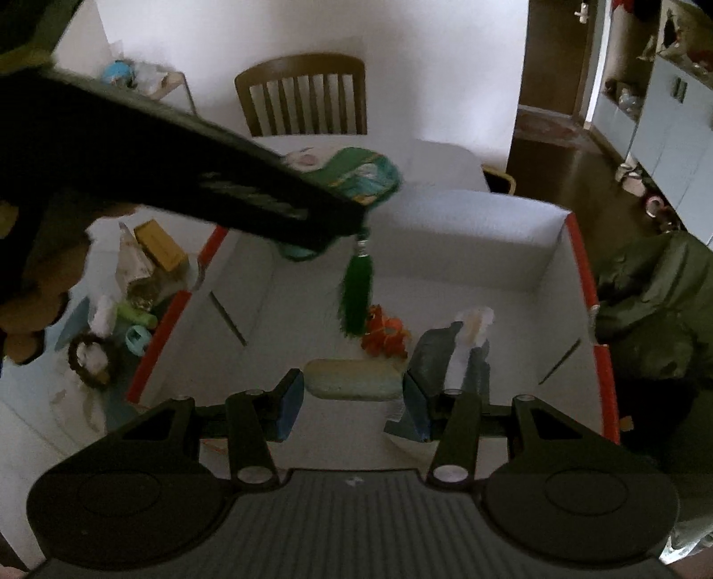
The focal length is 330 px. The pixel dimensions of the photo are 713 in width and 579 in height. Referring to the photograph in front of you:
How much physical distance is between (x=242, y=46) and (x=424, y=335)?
1.213 m

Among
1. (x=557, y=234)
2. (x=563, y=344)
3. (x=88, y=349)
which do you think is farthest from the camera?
(x=88, y=349)

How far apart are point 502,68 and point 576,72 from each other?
1877mm

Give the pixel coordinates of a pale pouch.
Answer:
(352, 379)

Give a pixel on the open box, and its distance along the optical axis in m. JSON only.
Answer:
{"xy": [579, 250], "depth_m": 0.195}

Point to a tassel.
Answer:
(357, 296)

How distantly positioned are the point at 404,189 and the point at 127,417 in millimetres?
326

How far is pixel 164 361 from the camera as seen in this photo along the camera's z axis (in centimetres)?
18.4

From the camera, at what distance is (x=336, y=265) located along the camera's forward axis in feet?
1.072

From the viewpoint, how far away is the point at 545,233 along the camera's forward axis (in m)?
0.237

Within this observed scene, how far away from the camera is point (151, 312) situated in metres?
0.329

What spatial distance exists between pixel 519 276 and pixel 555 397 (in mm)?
121

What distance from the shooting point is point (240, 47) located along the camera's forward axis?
897 millimetres

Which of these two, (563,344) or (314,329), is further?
(314,329)

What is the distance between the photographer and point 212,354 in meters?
0.240

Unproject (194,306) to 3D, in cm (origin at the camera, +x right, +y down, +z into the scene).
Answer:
(-10.9, 0.6, 21.2)

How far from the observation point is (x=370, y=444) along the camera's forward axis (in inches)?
9.08

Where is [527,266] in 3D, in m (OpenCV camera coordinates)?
(0.156, -0.028, 0.269)

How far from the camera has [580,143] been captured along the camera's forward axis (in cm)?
183.9

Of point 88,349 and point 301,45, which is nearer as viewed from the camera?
point 88,349
